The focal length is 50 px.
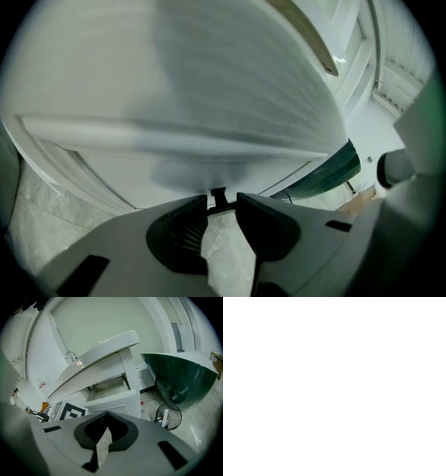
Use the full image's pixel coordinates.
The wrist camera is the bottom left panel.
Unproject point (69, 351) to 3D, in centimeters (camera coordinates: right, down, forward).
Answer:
(-45.6, -38.7, 44.0)

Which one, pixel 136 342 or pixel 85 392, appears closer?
pixel 136 342

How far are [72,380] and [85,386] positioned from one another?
0.269ft

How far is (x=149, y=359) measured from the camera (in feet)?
0.883

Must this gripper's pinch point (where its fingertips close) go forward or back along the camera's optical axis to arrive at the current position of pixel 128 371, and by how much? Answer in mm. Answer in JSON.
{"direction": "forward", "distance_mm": 111}

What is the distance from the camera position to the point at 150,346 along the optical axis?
1.832ft

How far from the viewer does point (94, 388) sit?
39.9 cm

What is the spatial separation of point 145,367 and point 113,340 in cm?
69.7

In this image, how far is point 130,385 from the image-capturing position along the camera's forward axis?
0.822 feet

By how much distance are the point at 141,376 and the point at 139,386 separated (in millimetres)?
173

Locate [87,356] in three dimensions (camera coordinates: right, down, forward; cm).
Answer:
(-7.6, -10.3, 16.2)

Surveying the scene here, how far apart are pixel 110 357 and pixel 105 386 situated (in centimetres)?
23.0

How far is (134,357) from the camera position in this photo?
0.684 metres

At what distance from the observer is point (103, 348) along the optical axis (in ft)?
0.484

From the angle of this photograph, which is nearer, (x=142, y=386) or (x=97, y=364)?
(x=97, y=364)

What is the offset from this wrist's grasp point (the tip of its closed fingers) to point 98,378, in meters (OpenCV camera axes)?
(-0.045, -0.089, 0.141)

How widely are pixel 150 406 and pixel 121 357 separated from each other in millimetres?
761

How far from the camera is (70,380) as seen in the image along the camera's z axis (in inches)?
10.19

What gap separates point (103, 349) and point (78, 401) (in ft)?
1.263

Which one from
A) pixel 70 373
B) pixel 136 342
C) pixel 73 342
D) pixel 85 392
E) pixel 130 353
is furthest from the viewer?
pixel 73 342

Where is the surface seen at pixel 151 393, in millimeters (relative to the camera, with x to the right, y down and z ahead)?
(672, 127, 709)

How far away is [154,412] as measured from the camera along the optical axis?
50.9 cm

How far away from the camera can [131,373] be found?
22.0 centimetres

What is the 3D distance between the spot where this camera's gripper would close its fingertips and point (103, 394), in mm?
262

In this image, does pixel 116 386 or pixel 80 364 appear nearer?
pixel 80 364

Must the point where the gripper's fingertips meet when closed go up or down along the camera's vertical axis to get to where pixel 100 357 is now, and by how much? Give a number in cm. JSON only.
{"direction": "up", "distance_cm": 14.9}

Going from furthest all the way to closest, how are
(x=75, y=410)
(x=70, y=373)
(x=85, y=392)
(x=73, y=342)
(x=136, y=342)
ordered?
(x=73, y=342) > (x=85, y=392) > (x=70, y=373) > (x=136, y=342) > (x=75, y=410)
